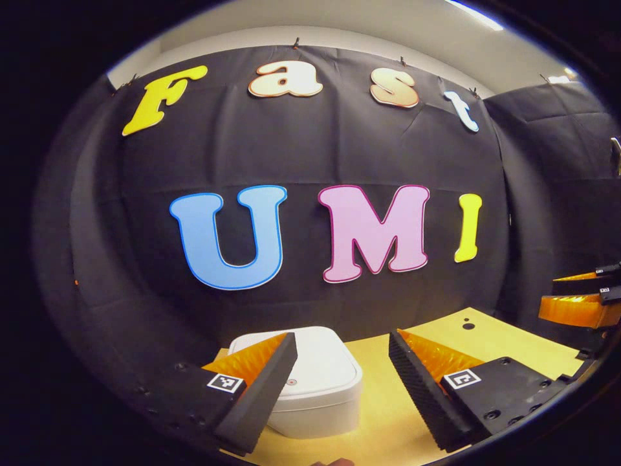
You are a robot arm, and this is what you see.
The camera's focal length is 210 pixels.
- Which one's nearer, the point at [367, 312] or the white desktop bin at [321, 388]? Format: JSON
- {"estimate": "white desktop bin at [321, 388]"}
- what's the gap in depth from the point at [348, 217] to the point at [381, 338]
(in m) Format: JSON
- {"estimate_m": 0.097}
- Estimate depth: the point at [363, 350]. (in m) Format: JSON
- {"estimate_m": 0.608}
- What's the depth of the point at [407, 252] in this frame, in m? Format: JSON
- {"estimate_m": 0.604}
